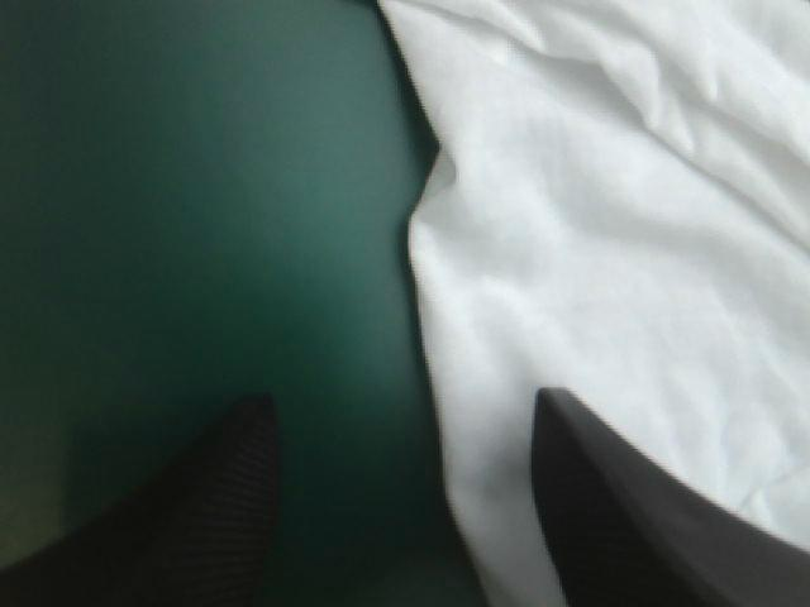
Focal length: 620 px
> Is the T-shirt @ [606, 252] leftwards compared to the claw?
No
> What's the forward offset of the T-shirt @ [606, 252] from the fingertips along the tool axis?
3.4 cm
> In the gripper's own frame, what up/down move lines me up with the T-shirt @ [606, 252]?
2.6 cm up
